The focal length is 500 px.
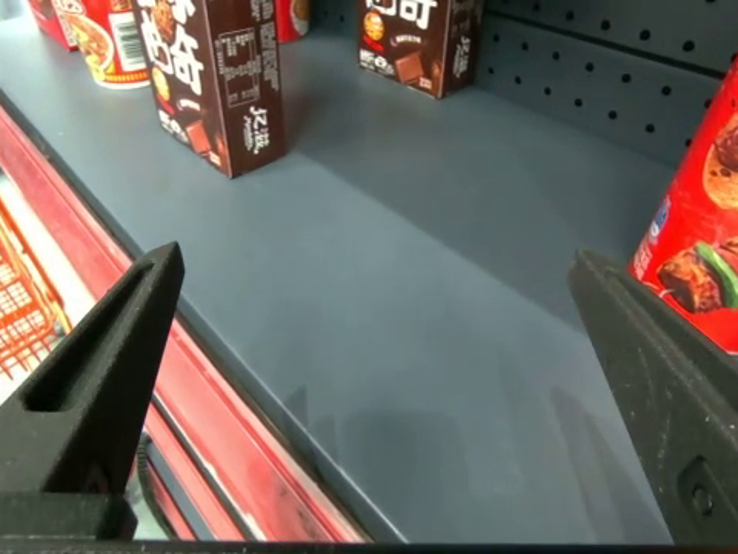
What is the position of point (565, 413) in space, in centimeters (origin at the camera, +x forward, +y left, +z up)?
(21.7, -8.1, -5.7)

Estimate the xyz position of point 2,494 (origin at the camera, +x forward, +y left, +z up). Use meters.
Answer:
(0.060, 0.045, -0.027)

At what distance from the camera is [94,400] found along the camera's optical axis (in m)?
0.077

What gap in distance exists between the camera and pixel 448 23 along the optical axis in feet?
1.250

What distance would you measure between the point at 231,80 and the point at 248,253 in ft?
0.327

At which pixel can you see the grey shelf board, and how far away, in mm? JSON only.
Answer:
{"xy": [423, 263], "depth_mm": 279}

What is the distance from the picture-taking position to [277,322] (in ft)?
0.815

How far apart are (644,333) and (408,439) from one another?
0.419 feet

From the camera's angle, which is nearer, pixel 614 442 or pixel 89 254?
pixel 614 442

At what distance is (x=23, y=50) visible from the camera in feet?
1.529

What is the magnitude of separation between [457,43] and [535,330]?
0.257 m

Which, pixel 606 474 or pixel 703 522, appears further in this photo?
pixel 606 474

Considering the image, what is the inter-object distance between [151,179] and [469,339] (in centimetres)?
22.8

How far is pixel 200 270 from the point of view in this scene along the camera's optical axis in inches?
10.70

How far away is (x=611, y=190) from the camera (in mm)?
327

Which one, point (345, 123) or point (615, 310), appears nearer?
point (615, 310)

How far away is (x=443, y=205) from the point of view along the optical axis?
315 mm

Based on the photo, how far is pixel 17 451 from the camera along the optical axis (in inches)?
2.64
